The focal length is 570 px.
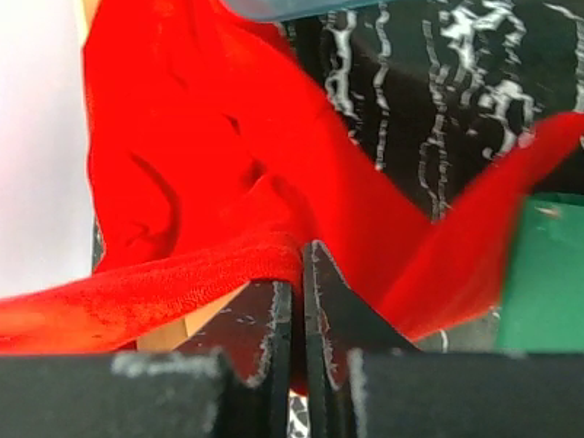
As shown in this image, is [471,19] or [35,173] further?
[35,173]

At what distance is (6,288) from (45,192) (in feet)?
0.40

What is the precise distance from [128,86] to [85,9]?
0.12 m

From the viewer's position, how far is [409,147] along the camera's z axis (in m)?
0.37

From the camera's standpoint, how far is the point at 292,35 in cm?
44.5

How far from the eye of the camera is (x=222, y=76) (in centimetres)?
44.5

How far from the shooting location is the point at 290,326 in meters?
0.09

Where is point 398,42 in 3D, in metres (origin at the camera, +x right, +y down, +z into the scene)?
(0.071, -0.118, 0.373)

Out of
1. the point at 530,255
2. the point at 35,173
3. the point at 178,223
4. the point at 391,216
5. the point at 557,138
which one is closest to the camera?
the point at 530,255

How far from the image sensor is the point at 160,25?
21.79 inches

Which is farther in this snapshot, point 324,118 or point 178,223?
point 178,223

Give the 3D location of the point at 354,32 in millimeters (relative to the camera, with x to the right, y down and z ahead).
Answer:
(45, -134, 401)

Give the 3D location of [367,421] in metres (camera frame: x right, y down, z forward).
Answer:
(0.004, 0.011, 0.033)

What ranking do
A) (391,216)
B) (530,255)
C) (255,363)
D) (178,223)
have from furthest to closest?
(178,223)
(391,216)
(530,255)
(255,363)

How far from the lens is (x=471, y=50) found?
1.098ft

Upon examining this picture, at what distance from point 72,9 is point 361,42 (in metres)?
0.44

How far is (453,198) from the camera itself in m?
0.35

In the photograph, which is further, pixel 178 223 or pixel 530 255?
pixel 178 223

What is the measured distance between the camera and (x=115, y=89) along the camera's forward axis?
58.8cm

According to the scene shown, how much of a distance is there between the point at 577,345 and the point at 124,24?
1.759 feet

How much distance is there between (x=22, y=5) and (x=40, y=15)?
0.068 ft

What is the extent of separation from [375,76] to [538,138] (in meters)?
0.14

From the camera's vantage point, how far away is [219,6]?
1.378 ft
